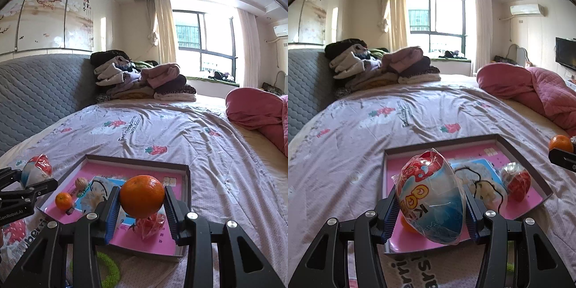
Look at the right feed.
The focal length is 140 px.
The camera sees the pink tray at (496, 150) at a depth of 13.0 in.
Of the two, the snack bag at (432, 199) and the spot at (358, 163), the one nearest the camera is the snack bag at (432, 199).
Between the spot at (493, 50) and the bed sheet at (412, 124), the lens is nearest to the bed sheet at (412, 124).
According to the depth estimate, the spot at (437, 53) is 101.8 in from the camera.
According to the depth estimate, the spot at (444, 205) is 2.8 in from the camera.
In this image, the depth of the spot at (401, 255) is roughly 5.5 in.
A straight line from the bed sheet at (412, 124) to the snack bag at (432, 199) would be 15.2 in long.
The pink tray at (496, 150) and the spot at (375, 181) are 11.8 in apart.
